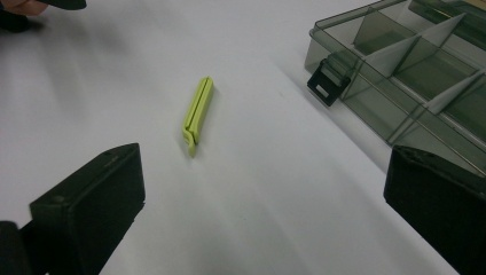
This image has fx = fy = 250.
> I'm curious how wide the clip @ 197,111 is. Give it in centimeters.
1.3 cm
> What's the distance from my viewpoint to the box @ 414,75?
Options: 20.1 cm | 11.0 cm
20.1 cm
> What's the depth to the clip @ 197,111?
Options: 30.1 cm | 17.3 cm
17.3 cm
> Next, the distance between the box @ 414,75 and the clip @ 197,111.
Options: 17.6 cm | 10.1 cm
17.6 cm
